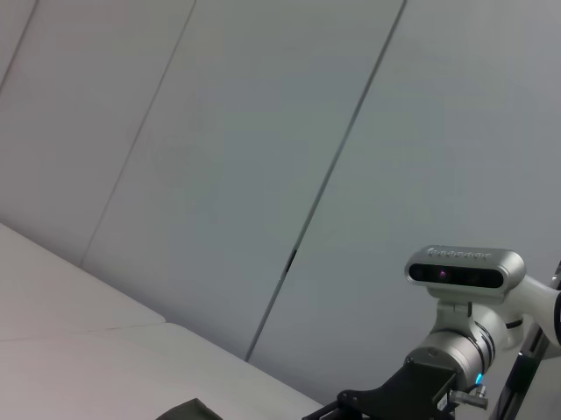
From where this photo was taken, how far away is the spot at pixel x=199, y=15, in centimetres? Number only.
103.7
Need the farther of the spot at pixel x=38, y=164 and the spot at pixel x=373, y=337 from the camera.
spot at pixel x=38, y=164
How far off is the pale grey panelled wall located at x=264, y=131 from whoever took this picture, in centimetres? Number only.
96.8
